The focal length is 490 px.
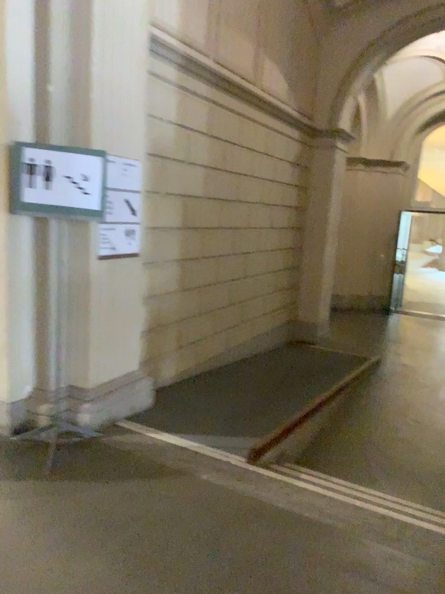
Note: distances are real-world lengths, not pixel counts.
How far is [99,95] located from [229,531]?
260 centimetres

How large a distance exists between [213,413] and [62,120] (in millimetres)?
2330

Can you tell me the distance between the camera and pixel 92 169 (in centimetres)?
281

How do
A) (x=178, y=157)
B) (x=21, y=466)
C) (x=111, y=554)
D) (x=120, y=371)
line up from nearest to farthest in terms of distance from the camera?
1. (x=111, y=554)
2. (x=21, y=466)
3. (x=120, y=371)
4. (x=178, y=157)

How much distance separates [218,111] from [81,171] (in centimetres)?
228

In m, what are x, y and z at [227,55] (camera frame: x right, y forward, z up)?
(0.04, 4.72, 2.30)

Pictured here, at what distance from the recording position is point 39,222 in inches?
120

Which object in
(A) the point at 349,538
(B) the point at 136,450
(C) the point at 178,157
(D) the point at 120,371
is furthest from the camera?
(C) the point at 178,157

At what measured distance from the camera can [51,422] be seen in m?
3.16

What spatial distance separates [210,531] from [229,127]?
3.78 meters

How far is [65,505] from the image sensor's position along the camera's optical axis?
2473 mm

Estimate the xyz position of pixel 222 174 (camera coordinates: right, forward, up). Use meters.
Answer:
(-0.01, 4.86, 1.20)

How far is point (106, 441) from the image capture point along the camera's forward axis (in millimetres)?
3160

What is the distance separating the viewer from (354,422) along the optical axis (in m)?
4.63

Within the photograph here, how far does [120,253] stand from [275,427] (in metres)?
1.72

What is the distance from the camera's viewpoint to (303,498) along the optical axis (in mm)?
2643

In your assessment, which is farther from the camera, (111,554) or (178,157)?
(178,157)

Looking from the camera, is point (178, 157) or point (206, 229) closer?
point (178, 157)

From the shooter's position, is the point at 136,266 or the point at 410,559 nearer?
the point at 410,559

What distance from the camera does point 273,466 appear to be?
3.06m

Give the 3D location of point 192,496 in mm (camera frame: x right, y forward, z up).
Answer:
(-166, 2621, -1072)

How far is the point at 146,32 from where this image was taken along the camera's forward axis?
3.46 meters

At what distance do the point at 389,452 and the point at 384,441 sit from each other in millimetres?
212
